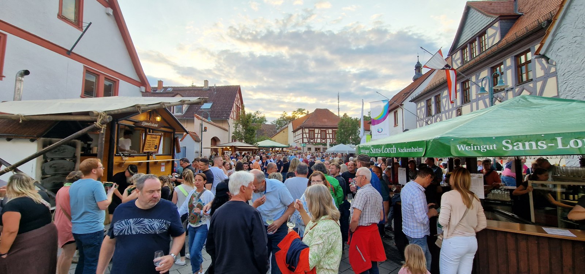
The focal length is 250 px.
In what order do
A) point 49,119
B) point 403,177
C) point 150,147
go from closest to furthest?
point 49,119 < point 403,177 < point 150,147

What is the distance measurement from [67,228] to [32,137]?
3.27 meters

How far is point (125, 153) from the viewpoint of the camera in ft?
21.6

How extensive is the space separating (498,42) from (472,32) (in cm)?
278

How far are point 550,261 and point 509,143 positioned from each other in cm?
173

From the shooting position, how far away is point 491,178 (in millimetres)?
6203

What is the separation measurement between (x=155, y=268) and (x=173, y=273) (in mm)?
2389

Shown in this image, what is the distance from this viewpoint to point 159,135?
25.5ft

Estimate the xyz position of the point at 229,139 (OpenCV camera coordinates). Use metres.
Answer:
(-6.50, 0.28, 26.09)

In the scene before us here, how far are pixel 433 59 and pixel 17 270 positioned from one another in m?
12.2

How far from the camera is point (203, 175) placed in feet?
14.2

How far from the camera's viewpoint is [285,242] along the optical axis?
2193 millimetres

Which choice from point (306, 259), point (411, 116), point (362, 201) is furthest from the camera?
point (411, 116)

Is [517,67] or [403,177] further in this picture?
[517,67]

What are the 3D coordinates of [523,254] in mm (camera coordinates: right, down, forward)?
(3008, 1536, 3279)

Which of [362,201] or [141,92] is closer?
[362,201]

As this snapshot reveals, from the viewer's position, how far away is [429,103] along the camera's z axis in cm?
1998

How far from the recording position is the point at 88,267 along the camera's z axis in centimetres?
335

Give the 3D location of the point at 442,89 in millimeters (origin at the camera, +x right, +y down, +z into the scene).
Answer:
(10350, -3265, 17359)

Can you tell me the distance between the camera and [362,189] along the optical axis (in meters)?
3.53

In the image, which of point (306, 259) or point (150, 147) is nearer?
point (306, 259)

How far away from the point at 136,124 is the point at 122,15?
19.2 ft

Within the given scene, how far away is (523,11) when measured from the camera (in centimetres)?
1269
